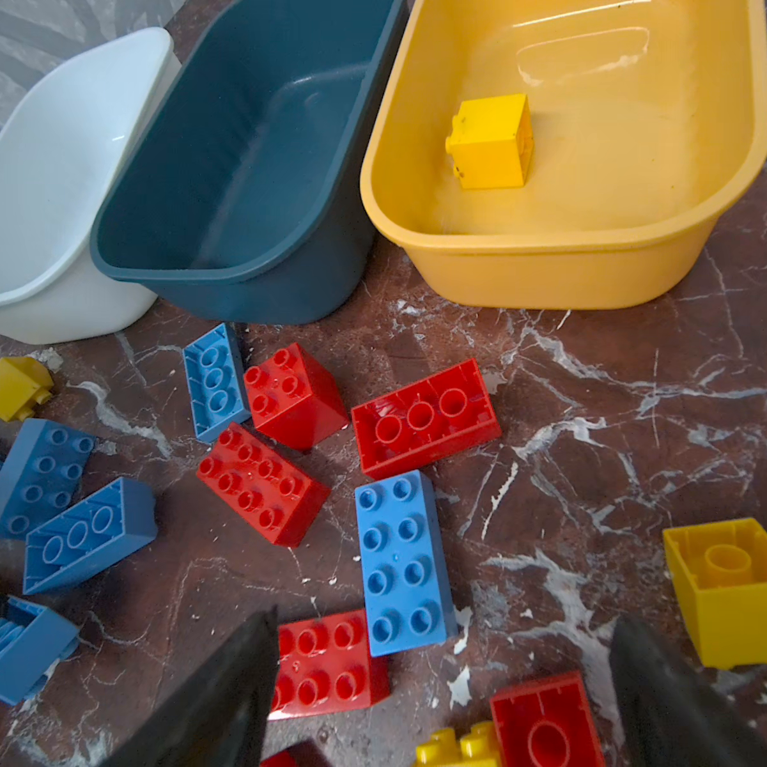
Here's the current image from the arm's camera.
> If the image were rotated by four quarter turns, would the yellow rounded-rectangular plastic tub at (643, 78) sit on the right or left?
right
> If the two vertical halves of the frame changed places, would the part of the white tub at (8, 273) be found to the right of the centre line?
yes
